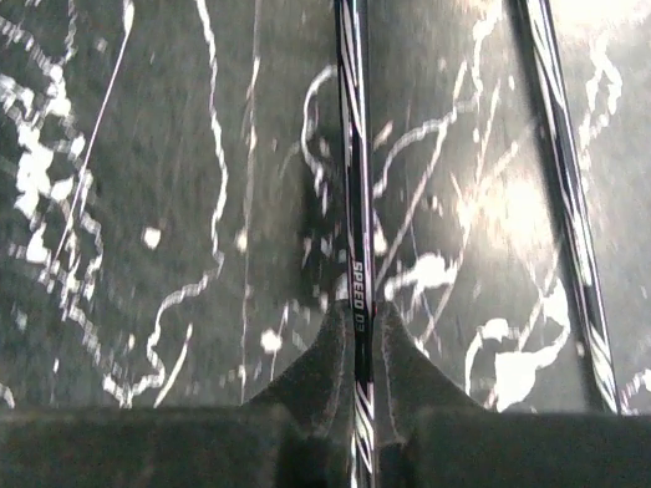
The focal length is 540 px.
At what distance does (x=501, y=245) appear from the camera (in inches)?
6.02

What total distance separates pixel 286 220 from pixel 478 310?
64mm

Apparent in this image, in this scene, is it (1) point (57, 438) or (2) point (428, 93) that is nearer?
(1) point (57, 438)

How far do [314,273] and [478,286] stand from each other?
50 mm

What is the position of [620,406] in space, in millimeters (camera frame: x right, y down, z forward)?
(99, 55, 172)

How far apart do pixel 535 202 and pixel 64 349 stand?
0.158 metres

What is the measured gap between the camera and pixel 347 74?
0.137 metres

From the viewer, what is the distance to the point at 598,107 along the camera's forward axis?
134 millimetres

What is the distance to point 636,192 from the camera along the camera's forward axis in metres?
0.142

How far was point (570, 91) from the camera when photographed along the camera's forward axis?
133 mm

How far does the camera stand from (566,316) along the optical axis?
16.0 centimetres

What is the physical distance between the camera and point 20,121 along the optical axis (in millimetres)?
154

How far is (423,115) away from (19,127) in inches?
4.36

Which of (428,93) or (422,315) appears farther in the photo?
(422,315)

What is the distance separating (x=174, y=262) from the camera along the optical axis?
167 millimetres

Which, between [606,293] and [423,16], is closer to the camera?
[423,16]

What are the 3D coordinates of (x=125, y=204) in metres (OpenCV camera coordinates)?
(-0.058, -0.011, 0.161)

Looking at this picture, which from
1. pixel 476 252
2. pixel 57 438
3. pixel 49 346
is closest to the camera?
pixel 57 438

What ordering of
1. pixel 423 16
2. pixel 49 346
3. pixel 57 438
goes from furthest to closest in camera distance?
1. pixel 49 346
2. pixel 423 16
3. pixel 57 438

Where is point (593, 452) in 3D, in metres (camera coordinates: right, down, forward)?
(0.016, 0.013, 0.031)

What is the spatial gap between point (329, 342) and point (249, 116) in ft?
0.223

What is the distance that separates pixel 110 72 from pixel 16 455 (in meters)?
0.131

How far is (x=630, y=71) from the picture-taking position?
0.423 feet
